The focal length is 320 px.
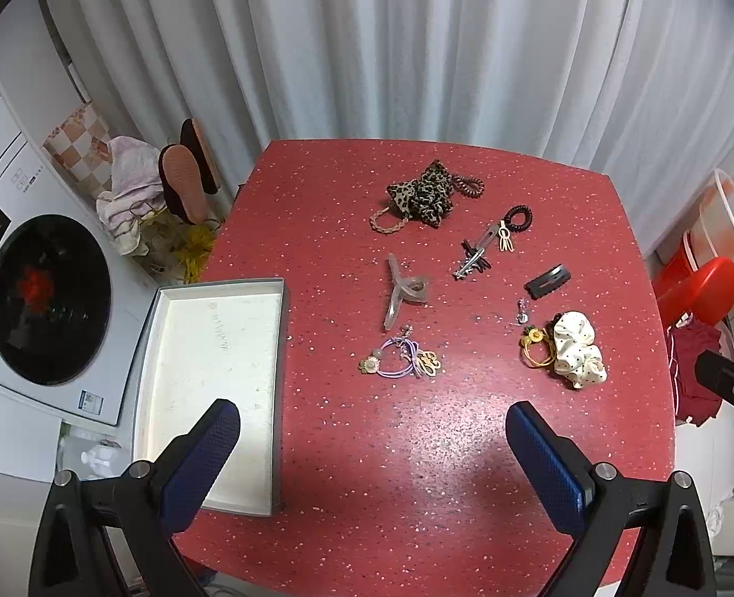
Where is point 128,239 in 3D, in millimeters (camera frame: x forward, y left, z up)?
(650, 621, 161)

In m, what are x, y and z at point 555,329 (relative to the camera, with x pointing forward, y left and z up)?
(0.338, -0.230, -0.036)

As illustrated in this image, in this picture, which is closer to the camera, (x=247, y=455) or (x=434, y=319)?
(x=247, y=455)

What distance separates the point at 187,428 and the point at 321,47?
2.698 feet

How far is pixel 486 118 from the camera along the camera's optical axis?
652 millimetres

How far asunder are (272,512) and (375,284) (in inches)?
12.16

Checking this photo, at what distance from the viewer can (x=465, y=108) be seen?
64.3 centimetres

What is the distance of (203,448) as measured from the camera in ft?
0.255

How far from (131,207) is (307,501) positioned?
786mm

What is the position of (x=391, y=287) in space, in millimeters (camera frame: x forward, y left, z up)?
(420, -32, 15)

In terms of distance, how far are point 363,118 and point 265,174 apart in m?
0.353

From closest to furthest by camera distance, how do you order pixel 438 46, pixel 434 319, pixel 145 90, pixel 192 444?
pixel 192 444 → pixel 434 319 → pixel 438 46 → pixel 145 90

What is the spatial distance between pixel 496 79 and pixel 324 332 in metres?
0.671

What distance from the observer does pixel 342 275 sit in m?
0.435

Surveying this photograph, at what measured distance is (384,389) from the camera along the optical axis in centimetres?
35.6

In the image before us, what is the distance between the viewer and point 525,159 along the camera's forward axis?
541 mm

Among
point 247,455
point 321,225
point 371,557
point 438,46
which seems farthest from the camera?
point 438,46

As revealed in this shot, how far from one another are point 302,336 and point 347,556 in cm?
27.4

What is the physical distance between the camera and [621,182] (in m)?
0.685

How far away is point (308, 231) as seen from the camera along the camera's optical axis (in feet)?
1.568

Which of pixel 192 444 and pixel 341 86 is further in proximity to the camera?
pixel 341 86

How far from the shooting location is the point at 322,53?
1.987 ft
